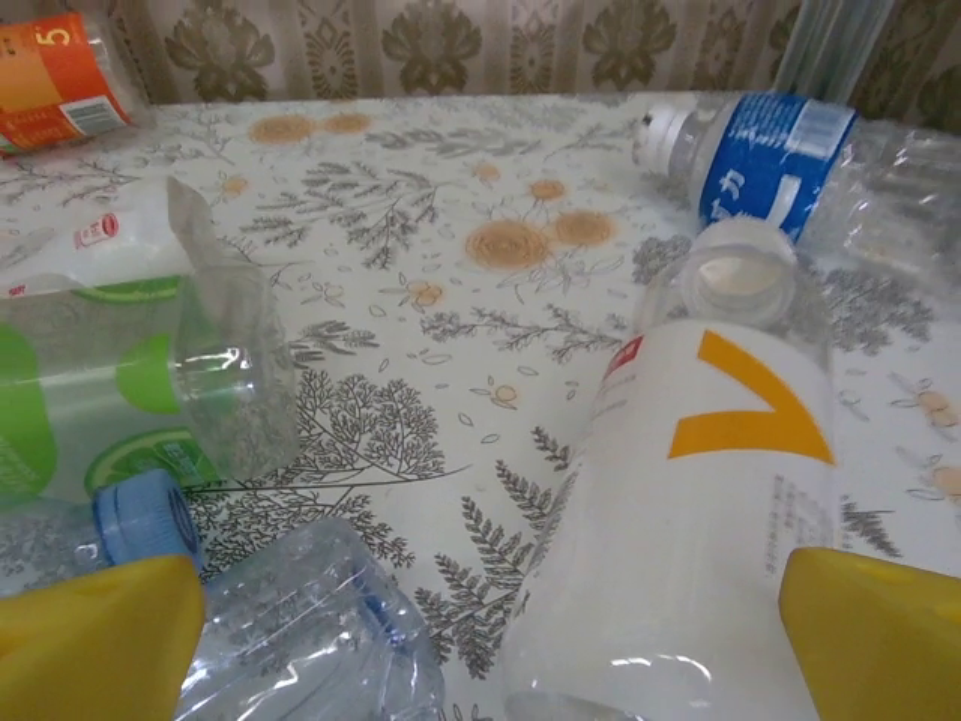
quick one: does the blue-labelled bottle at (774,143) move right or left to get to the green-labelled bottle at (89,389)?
left
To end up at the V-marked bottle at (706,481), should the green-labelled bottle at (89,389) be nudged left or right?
right
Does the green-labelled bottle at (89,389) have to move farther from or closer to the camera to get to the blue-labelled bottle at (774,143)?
farther
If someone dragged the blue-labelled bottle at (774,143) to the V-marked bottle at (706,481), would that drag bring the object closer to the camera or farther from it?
closer
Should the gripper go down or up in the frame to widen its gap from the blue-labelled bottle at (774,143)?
down
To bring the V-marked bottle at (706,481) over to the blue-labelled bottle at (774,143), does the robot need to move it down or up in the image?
up
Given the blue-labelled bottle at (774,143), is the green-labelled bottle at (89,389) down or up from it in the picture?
down
